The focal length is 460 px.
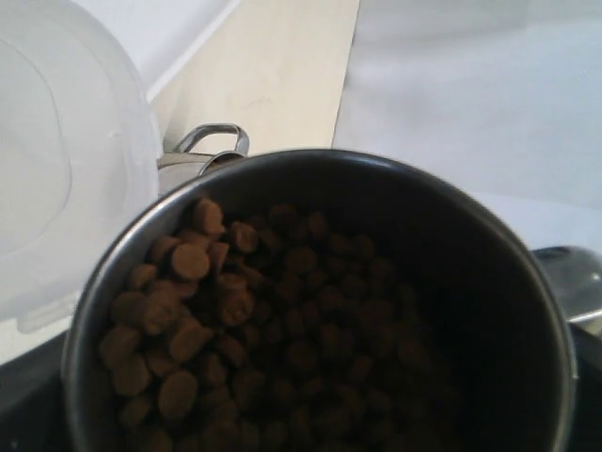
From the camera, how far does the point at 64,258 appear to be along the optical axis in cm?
14.6

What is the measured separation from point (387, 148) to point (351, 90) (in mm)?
111

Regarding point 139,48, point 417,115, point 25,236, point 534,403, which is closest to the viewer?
point 534,403

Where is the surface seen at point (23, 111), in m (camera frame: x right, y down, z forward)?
(-0.096, -0.033, 0.163)

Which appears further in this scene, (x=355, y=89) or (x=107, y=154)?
(x=355, y=89)

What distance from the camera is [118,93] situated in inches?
5.56

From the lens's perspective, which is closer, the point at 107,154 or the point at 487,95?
the point at 107,154

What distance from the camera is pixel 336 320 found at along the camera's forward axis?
9.6cm

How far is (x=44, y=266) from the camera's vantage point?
14.4 cm

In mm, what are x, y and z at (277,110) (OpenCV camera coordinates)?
(-26, -108, 518)

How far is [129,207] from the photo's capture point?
14.7 cm

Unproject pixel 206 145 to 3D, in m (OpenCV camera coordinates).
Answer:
(-0.084, -0.055, 0.415)

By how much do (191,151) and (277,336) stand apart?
335mm

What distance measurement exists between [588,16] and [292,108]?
0.33 m

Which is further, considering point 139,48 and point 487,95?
point 487,95

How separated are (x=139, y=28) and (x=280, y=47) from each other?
0.655 feet

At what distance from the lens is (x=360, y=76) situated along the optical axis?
2.130 feet

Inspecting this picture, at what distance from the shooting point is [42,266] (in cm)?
14.5

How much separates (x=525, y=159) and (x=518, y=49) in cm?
12.9

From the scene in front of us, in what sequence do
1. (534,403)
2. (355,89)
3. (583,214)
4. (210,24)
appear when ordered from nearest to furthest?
(534,403) → (210,24) → (583,214) → (355,89)

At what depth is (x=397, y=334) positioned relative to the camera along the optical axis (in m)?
0.09

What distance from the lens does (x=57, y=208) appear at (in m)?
0.16

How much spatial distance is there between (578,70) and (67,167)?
518 millimetres
